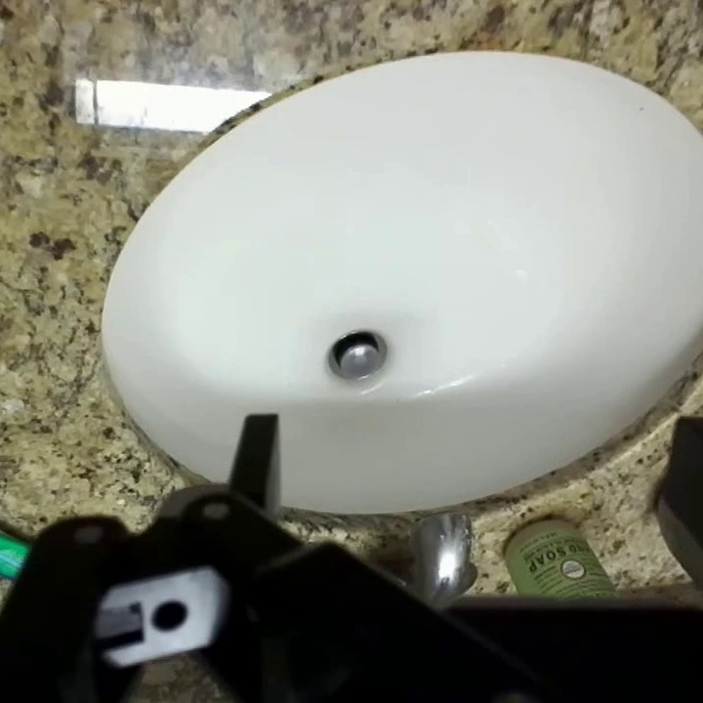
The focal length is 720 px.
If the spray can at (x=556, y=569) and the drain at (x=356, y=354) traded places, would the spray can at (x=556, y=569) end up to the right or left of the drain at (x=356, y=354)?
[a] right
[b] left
b
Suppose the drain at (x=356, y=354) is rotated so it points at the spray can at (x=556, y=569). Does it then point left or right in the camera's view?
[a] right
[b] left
a
